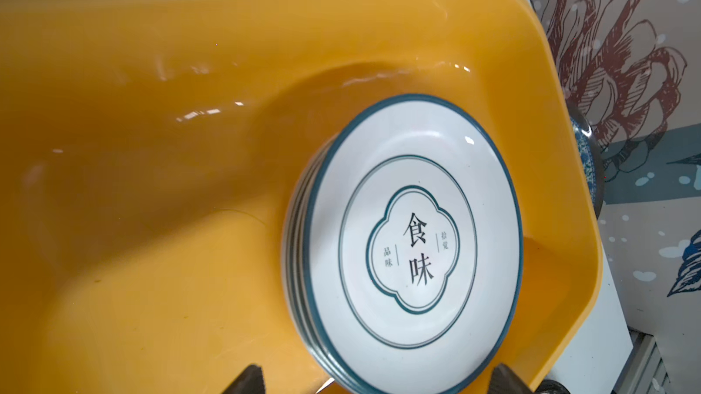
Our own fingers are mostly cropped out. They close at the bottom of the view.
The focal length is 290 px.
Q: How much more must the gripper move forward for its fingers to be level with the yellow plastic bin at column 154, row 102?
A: 88 mm
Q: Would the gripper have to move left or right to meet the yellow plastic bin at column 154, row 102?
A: left
